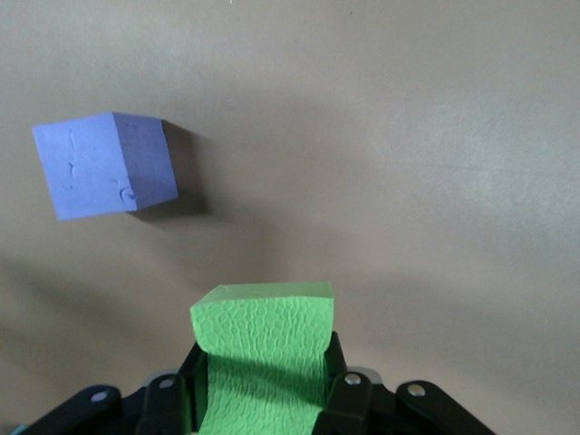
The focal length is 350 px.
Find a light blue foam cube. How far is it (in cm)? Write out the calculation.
Pixel: (105, 162)
Endpoints: (96, 115), (114, 212)
Apparent size = √((114 − 96)² + (212 − 115)²) = 99 px
True size ≈ 6.0 cm
Depth = focal length × true size / apparent size = 350 × 6.0 / 99 = 21.2 cm
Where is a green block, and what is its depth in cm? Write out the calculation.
Pixel: (263, 334)
Endpoints: (208, 358), (323, 358)
Apparent size = 323 − 208 = 115 px
True size ≈ 4.5 cm
Depth = focal length × true size / apparent size = 350 × 4.5 / 115 = 13.7 cm
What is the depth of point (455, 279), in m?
0.259
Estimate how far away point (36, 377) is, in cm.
34.8
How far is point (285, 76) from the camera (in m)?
0.246
